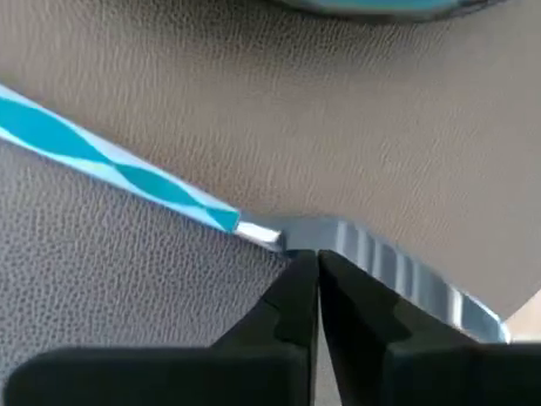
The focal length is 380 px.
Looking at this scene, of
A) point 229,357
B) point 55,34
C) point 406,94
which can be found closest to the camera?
point 229,357

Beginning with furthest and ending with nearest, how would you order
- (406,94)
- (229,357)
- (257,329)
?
(406,94) → (257,329) → (229,357)

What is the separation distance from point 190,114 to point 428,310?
0.096 metres

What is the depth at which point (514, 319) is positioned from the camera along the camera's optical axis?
0.139 meters

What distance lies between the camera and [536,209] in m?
0.140

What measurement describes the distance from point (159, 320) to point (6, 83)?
0.072 meters

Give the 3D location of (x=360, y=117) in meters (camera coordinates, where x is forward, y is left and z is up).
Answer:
(0.121, -0.029, 0.027)

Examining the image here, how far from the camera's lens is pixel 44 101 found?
0.098 metres

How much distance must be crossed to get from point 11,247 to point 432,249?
12.6cm

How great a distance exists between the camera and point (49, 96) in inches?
3.86

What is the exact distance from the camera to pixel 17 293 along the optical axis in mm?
98

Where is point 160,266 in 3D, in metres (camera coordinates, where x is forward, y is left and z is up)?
(0.107, 0.031, -0.018)

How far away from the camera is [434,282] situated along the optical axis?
0.123 meters

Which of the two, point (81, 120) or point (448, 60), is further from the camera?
point (448, 60)

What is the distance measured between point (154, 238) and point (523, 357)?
91 millimetres

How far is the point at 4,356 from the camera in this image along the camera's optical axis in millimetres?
98

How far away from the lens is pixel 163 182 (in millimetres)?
103

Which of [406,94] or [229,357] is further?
[406,94]

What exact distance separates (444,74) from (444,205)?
45 millimetres

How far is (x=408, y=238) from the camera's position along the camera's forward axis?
12.7cm

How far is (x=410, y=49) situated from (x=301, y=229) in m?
0.070

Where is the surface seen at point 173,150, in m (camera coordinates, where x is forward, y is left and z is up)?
(0.107, 0.027, 0.015)

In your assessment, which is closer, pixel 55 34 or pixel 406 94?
pixel 55 34
